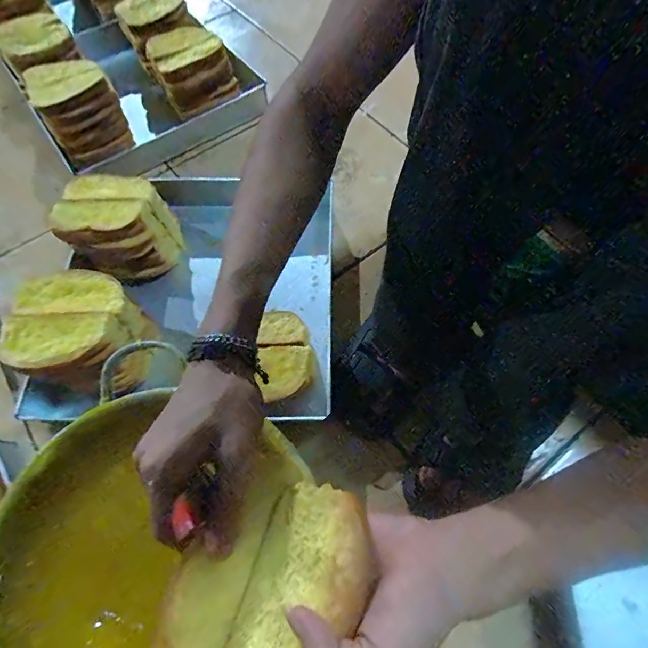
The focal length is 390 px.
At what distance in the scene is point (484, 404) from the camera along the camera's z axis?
0.49 m

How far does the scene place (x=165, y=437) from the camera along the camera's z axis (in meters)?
0.26

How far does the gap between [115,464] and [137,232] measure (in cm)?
33.2

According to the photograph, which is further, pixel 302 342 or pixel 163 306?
pixel 163 306

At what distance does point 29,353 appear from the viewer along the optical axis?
1.485ft

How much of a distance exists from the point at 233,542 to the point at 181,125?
746 mm

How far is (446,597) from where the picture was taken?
0.740 ft

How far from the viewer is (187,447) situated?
0.24m

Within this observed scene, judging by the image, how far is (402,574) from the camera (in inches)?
9.12

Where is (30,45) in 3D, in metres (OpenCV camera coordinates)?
(-0.538, -0.510, 0.722)

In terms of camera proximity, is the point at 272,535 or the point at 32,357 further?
the point at 32,357

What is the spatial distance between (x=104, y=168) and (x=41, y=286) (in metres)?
0.28

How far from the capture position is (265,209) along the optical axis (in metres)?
0.33

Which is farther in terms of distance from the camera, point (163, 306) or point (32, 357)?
point (163, 306)

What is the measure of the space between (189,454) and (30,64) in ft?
2.69

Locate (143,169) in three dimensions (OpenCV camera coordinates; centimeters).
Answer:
(-33.4, -28.6, 72.9)

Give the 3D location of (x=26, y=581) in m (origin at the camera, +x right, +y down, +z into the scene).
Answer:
(-0.254, 0.220, 0.338)

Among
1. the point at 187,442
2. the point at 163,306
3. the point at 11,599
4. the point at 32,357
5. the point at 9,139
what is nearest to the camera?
the point at 187,442

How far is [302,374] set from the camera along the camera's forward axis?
0.52 metres

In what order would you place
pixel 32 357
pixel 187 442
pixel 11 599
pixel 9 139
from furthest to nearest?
1. pixel 9 139
2. pixel 32 357
3. pixel 11 599
4. pixel 187 442

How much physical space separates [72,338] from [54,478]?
0.535 ft

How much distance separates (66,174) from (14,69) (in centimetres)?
18.6

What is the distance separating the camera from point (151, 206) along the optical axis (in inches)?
23.33
